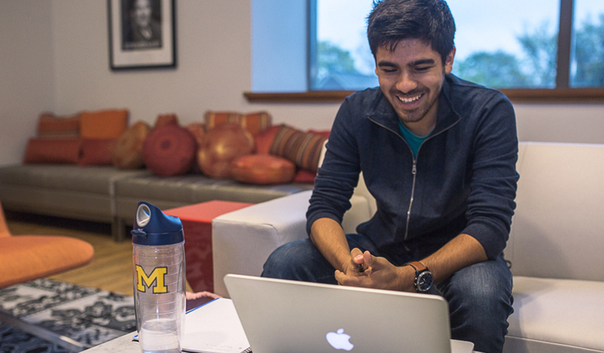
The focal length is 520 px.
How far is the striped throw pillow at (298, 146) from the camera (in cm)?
313.7
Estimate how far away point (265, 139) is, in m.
3.459
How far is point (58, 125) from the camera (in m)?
4.609
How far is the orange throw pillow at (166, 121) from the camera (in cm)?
406.2
